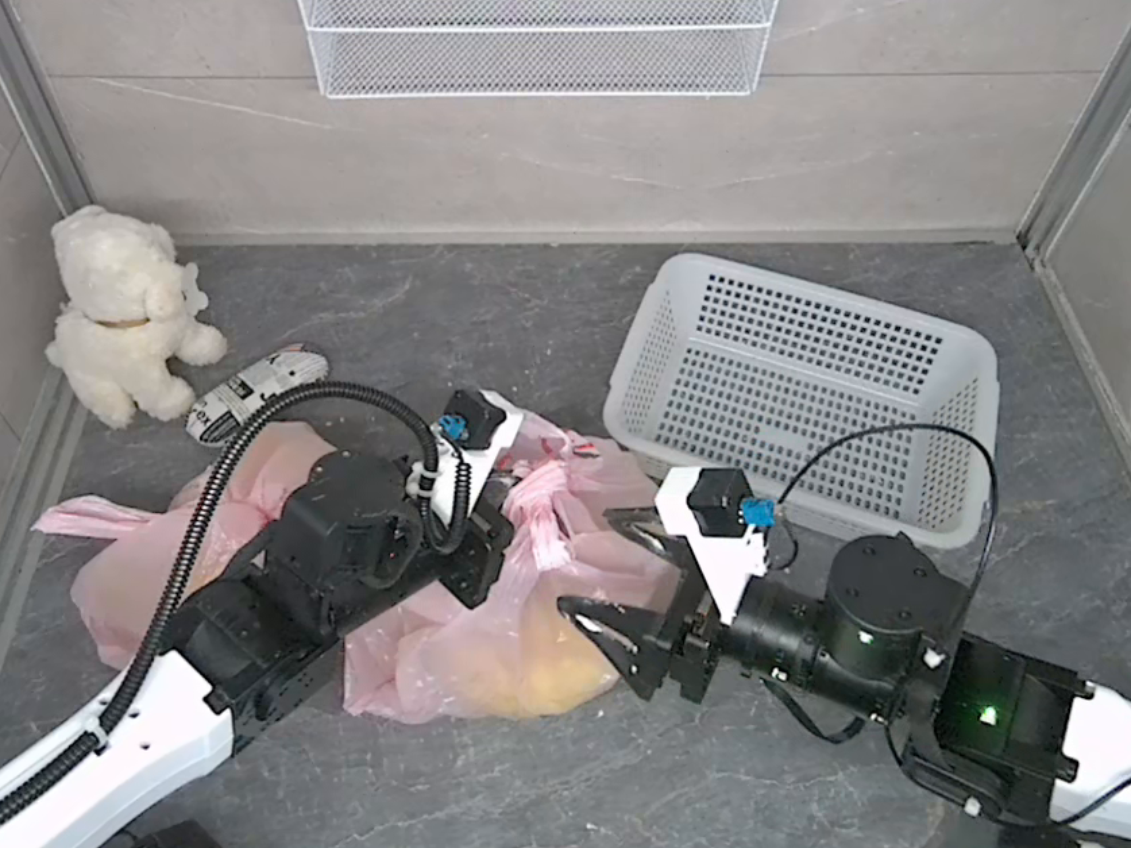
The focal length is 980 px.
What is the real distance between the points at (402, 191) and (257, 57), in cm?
25.4
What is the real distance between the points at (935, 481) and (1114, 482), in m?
0.21
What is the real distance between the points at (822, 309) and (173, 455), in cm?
70.5
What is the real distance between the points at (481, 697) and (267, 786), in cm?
20.4
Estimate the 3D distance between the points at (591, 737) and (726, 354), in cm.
44.4
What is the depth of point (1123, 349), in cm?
112.3
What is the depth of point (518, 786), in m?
0.83
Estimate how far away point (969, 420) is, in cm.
96.6
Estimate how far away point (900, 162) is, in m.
1.18
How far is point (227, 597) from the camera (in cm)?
56.8
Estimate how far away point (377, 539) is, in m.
0.58
